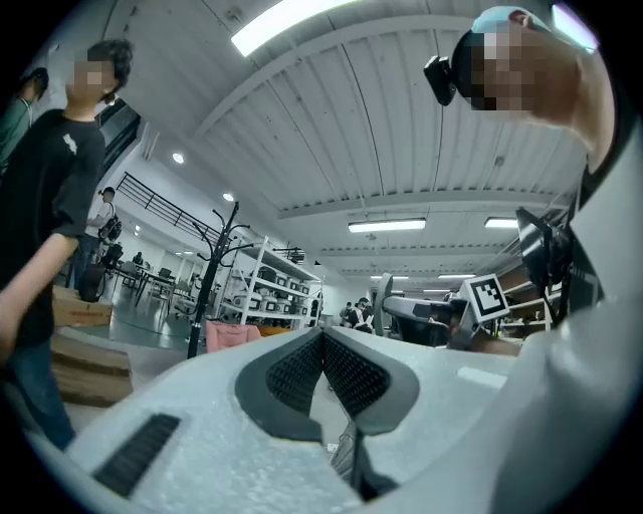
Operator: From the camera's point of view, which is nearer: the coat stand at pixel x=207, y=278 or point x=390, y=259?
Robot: the coat stand at pixel x=207, y=278
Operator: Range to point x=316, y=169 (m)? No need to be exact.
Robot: 1.86 meters
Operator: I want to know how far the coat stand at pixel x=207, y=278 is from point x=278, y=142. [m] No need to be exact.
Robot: 1.68 meters
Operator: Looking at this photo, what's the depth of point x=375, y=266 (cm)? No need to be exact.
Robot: 435 centimeters
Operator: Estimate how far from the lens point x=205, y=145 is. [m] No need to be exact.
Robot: 1.44 meters
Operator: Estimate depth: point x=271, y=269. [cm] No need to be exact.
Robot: 227 centimeters
